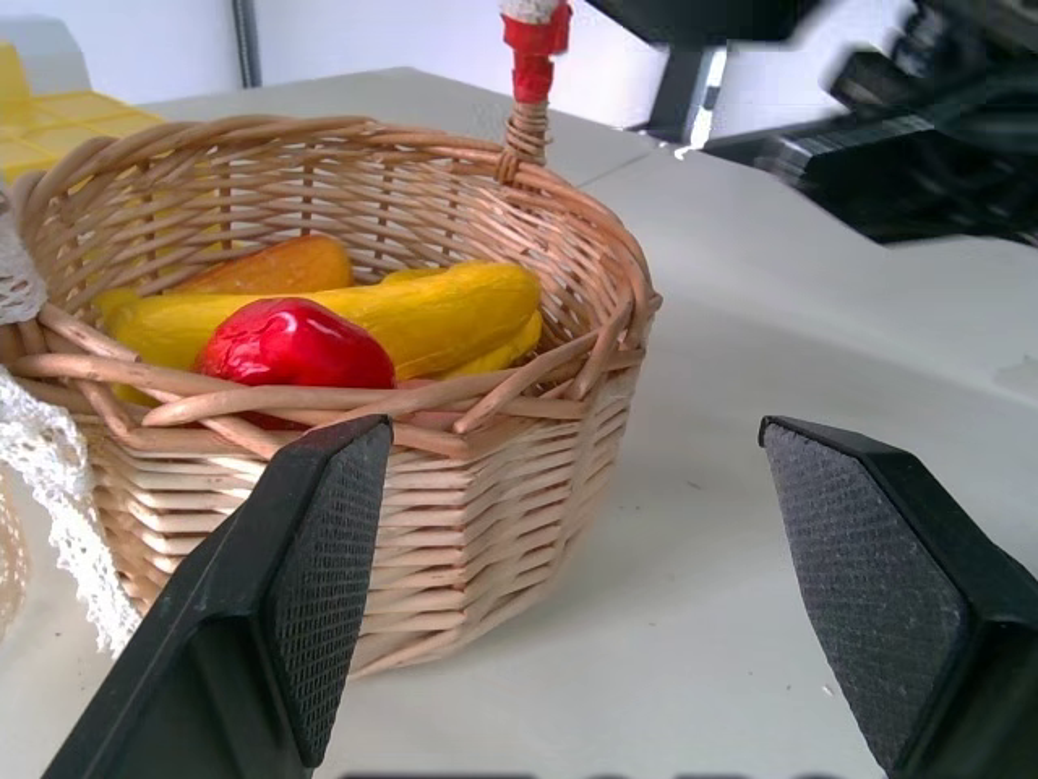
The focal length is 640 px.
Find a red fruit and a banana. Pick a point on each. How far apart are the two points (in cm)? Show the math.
Red fruit: at (300, 344), depth ≈ 12.8 cm
Banana: at (414, 317), depth ≈ 20.9 cm
Difference in the image plane ≈ 1.8 cm
Depth difference = 20.9 − 12.8 = 8.1 cm
Total distance = √(difference in the image plane² + depth difference²) = √(1.8² + 8.1²) = 8.3 cm
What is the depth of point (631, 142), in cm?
68.2
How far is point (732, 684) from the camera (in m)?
0.20
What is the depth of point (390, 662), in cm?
18.0
